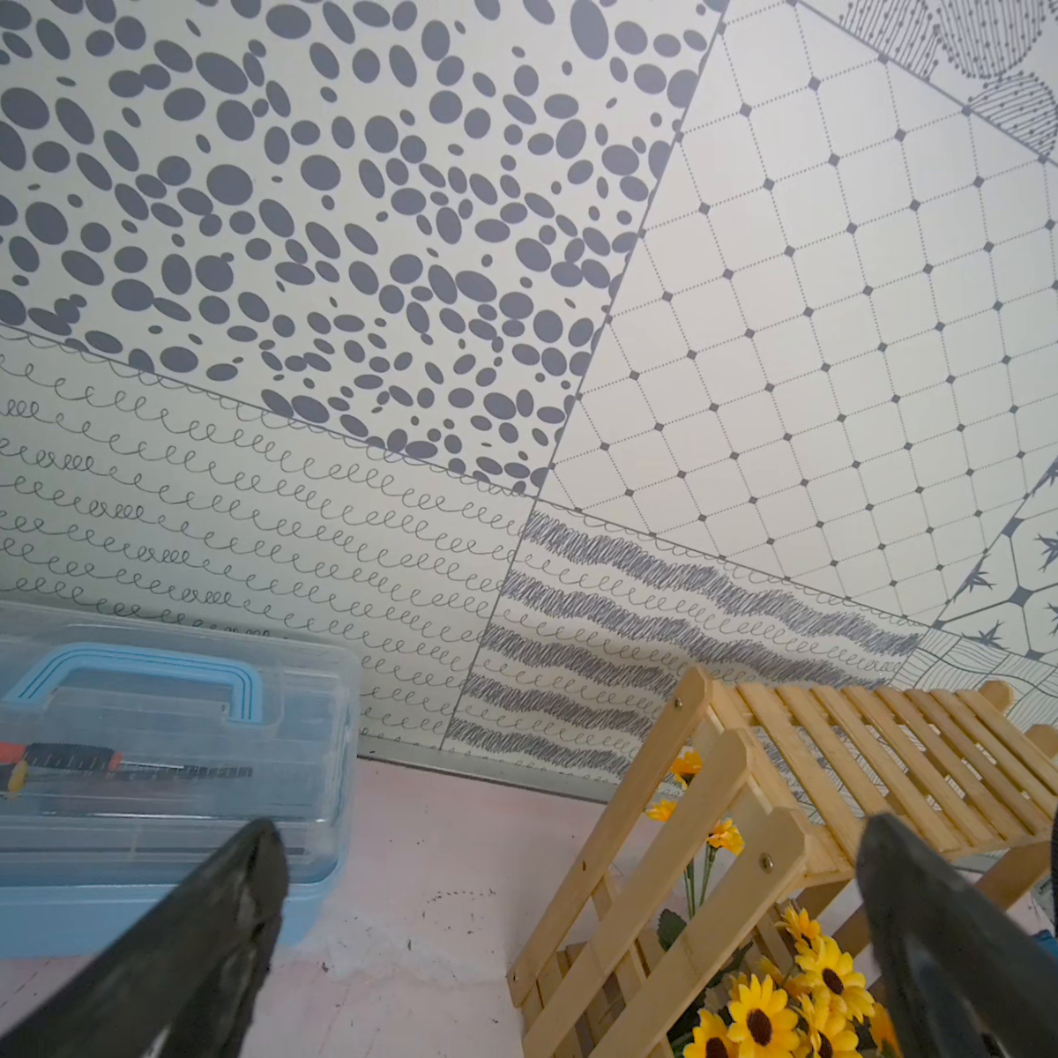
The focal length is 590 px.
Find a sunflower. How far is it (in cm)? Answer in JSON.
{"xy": [762, 1019], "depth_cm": 29.3}
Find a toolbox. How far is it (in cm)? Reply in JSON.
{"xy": [45, 758], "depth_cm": 34.3}
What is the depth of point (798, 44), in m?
0.36
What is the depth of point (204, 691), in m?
0.38
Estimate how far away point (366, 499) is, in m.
0.46
